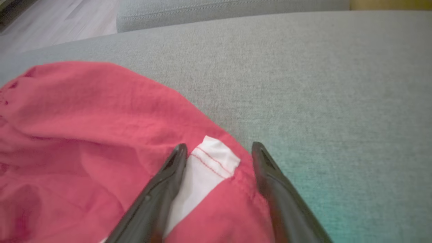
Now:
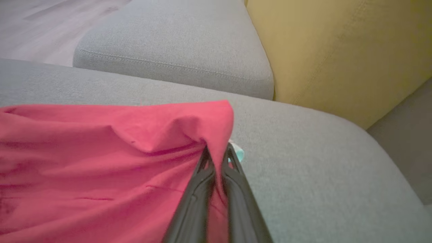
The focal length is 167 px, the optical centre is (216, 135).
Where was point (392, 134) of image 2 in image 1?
out of view
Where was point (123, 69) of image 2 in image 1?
[165, 25]
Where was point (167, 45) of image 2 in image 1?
out of view
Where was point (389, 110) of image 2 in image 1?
out of view
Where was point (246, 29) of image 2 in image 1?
out of view
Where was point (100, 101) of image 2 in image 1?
[157, 51]
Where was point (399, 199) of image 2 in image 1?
out of view
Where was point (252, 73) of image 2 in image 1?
out of view
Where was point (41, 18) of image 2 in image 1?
[78, 13]
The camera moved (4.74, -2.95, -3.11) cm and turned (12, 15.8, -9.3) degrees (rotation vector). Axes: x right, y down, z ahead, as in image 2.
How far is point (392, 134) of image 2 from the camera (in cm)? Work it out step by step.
In image 1: out of view, so can't triangulate
Estimated depth ~ 45.7 cm
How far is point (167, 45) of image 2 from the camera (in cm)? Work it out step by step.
In image 1: out of view, so can't triangulate
Estimated depth ~ 42.9 cm
